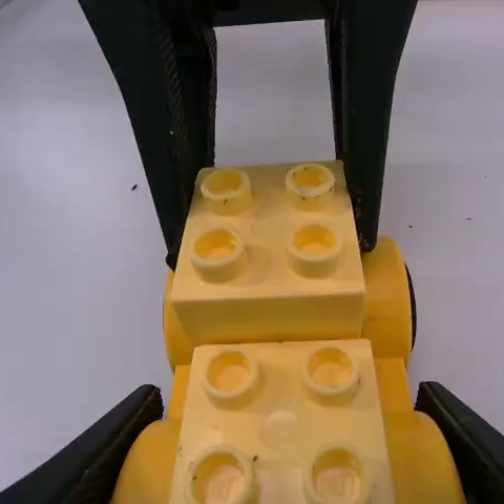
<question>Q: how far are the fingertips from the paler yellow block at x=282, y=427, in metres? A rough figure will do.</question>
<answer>About 0.03m.</answer>
